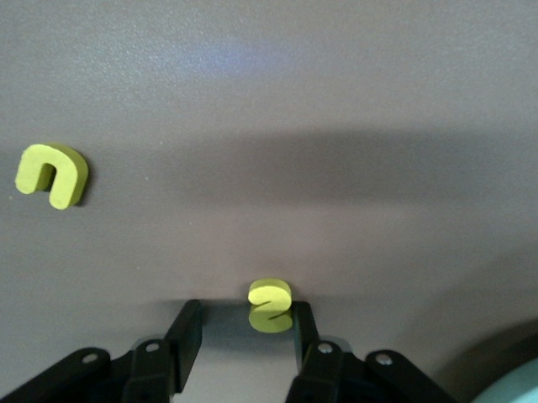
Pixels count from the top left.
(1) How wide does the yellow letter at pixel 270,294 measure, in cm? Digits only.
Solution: 1.7
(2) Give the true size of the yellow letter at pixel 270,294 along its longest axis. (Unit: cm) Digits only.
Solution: 2.6
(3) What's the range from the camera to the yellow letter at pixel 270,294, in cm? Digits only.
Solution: 14.6
